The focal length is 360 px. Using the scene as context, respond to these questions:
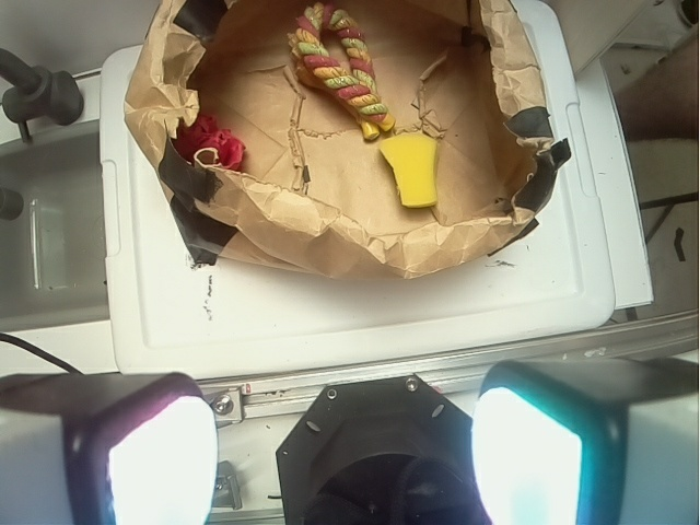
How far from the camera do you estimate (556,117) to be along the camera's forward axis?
1.101ft

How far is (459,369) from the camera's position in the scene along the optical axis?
0.323 metres

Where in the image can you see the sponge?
(411, 170)

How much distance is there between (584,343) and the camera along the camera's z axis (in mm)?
327

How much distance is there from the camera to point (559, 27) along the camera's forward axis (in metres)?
0.342
